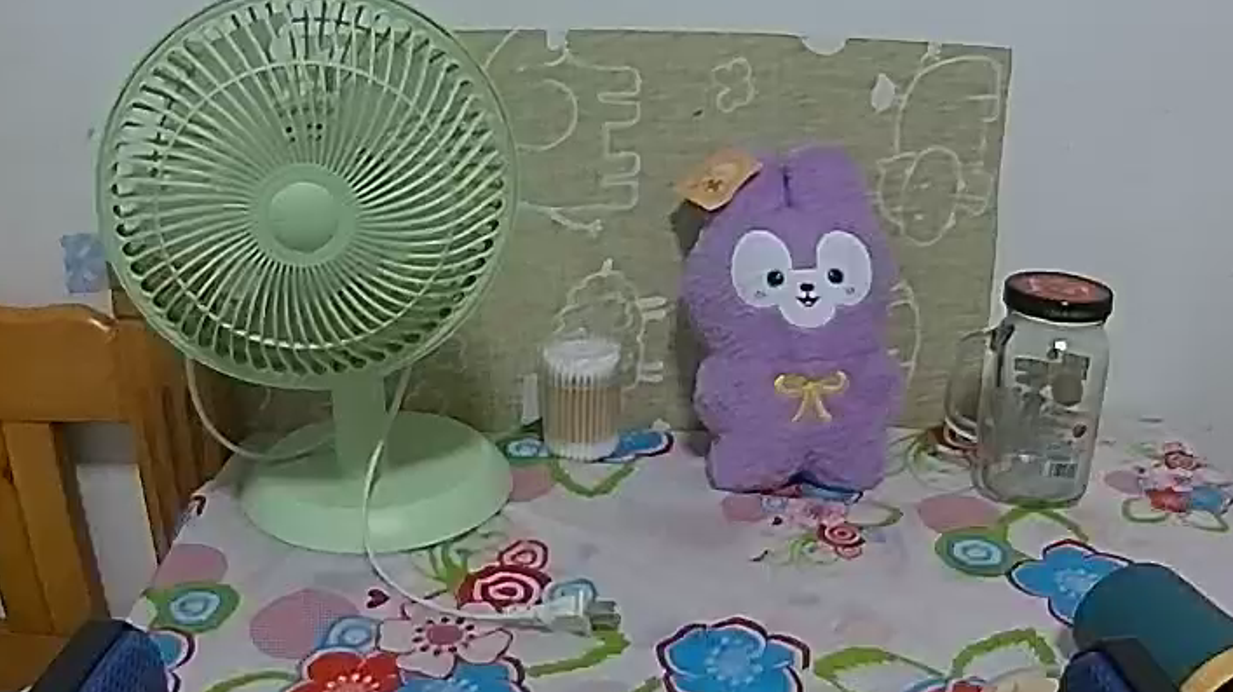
Suppose the purple plush toy gets carried past the green desk fan to its far side. Would it go left or right across the image?
=> Left.
A robot computes the horizontal offset from the purple plush toy to the green desk fan in image pixels, with x increasing rightward. Is that offset negative or positive?
=> Negative.
